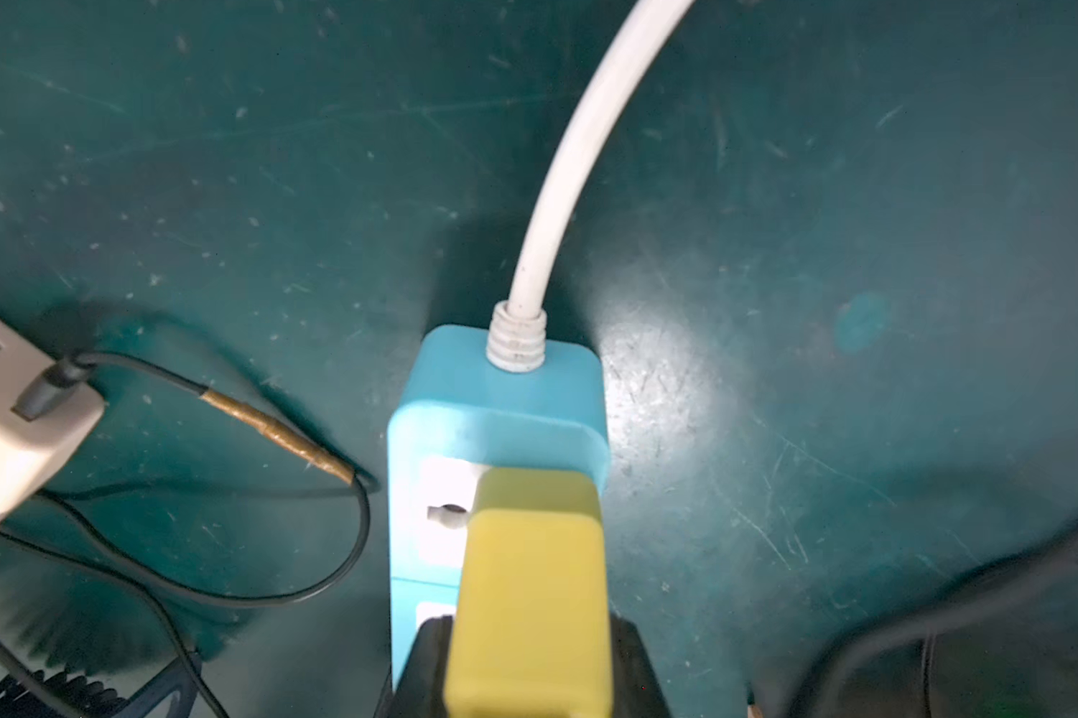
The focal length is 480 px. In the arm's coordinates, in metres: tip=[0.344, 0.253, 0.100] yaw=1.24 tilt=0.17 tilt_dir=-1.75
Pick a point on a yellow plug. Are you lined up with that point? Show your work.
Yellow plug: pixel (528, 611)
Where the gripper would land: (509, 655)
Offset right in the picture ≈ 0.003 m
Offset up in the picture ≈ 0.018 m
Picture right, in the arm's axes = (cos(yaw), sin(yaw)) = (cos(1.24), sin(1.24)) = (0.325, 0.946)
Picture up, in the arm's axes = (-sin(yaw), cos(yaw)) = (-0.946, 0.325)
Move = offset right · picture right + offset up · picture up = 0.003 · (0.325, 0.946) + 0.018 · (-0.946, 0.325) = (-0.016, 0.009) m
New position = tip + move = (0.344, 0.253) + (-0.016, 0.009) = (0.328, 0.262) m
Distance to move = √((-0.016)² + 0.009²) = 0.018 m
Lined up (within 0.02 m)? 0.018 < 0.02, so yes
